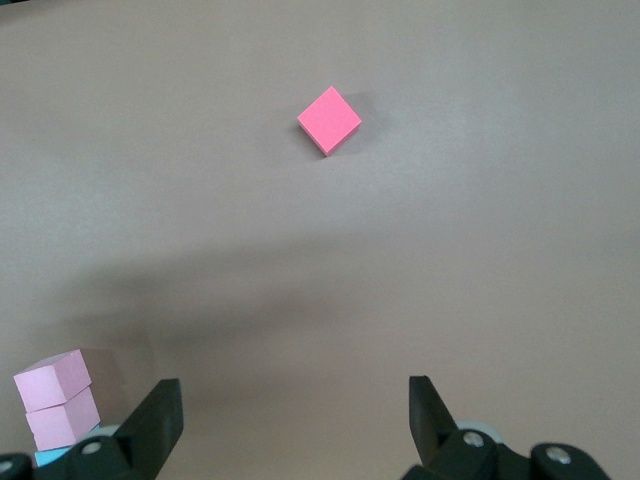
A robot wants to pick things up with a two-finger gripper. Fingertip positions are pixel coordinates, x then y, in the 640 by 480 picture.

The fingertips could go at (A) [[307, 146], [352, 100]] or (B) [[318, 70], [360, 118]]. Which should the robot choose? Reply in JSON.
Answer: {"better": "A", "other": "finger_hits_object"}

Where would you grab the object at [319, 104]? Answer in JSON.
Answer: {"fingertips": [[307, 144], [353, 103]]}

